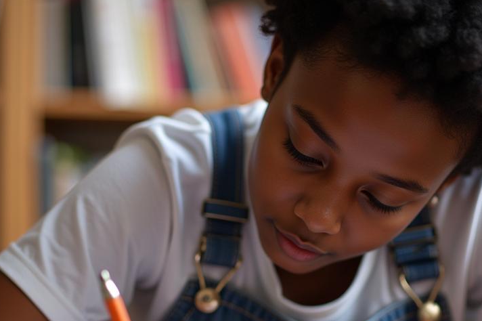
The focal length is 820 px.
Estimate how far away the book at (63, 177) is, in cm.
191.0
